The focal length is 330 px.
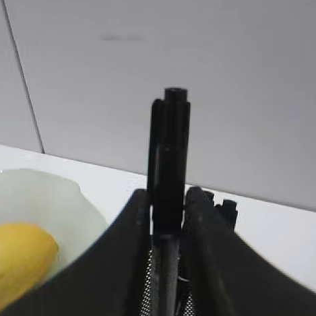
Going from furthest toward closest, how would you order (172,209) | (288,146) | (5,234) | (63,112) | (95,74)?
1. (63,112)
2. (95,74)
3. (288,146)
4. (5,234)
5. (172,209)

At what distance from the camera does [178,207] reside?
11.5 cm

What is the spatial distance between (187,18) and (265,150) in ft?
0.452

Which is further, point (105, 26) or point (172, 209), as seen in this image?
point (105, 26)

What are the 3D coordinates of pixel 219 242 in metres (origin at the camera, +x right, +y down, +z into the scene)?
(0.015, 0.021, 0.084)

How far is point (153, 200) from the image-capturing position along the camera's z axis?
0.116 metres

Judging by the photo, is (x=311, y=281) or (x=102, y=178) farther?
(x=102, y=178)

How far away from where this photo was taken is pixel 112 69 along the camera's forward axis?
1.060ft

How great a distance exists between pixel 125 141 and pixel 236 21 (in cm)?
17.0

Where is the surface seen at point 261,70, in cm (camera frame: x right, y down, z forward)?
(8.5, -7.2, 26.9)

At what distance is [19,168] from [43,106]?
80 mm

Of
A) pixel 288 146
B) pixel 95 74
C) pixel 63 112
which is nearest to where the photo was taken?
pixel 288 146

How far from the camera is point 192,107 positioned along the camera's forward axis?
31.1 centimetres

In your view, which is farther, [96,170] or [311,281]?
[96,170]

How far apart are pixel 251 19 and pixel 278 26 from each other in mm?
21

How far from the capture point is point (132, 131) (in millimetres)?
354

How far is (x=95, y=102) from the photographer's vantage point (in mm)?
352

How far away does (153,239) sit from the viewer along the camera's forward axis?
0.392 feet

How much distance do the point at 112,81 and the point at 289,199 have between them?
0.210 m

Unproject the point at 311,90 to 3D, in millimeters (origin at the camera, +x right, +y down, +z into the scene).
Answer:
(124, -55, 262)

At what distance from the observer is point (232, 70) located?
278mm

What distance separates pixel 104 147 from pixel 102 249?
305 mm

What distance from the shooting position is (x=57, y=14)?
0.315m
